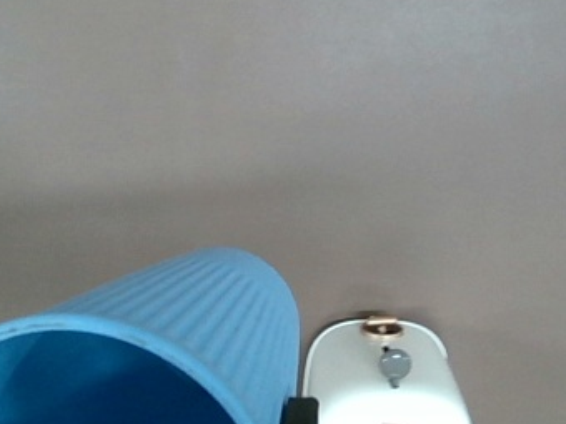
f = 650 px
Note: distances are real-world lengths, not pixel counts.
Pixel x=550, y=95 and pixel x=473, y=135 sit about eight centimetres from each other.
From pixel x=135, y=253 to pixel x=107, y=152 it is ten centimetres.
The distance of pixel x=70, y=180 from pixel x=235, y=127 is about seventeen centimetres.
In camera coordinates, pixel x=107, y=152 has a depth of sixty-two centimetres.
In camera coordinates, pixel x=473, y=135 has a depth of fifty-nine centimetres.
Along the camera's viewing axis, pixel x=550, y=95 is fifty-eight centimetres out.
